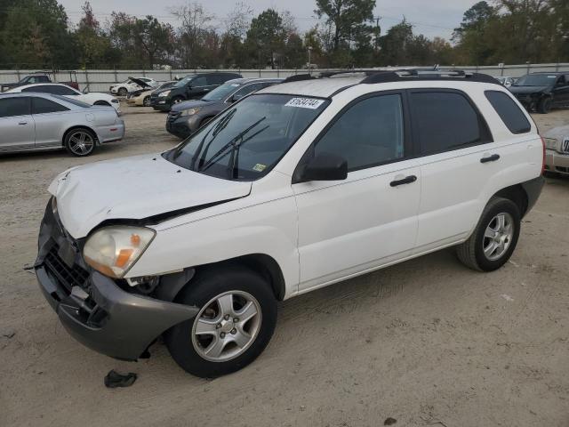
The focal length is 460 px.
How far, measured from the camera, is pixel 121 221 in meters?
2.62

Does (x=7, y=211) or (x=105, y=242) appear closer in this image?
(x=105, y=242)

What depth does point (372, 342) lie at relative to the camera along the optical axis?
3336mm

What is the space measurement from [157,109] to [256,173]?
20.0 m

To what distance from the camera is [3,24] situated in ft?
191

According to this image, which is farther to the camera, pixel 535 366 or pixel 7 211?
pixel 7 211

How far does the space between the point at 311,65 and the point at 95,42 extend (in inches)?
1062

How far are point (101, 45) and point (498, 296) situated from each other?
5850cm

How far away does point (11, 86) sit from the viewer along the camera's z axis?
67.3ft

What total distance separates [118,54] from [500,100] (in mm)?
60019

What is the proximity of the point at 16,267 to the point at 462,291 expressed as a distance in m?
4.26

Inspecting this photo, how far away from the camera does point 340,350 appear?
325 cm

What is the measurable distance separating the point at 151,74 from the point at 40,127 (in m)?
35.3

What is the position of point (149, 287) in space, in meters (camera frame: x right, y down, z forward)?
(-0.77, 0.42, 2.64)

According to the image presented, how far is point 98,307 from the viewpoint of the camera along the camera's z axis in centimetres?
257

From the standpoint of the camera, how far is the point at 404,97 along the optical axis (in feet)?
11.9

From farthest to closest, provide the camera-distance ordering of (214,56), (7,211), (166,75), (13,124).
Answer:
1. (214,56)
2. (166,75)
3. (13,124)
4. (7,211)

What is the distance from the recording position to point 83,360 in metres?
3.15

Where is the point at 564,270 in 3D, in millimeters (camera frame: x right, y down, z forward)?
(2720, 558, 4492)

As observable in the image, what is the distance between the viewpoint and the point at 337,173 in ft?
9.54

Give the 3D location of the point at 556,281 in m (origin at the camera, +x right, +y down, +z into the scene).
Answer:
(2.51, 0.63, 4.27)

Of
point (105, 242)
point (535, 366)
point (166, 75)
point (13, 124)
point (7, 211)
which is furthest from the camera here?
point (166, 75)

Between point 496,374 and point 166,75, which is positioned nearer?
point 496,374
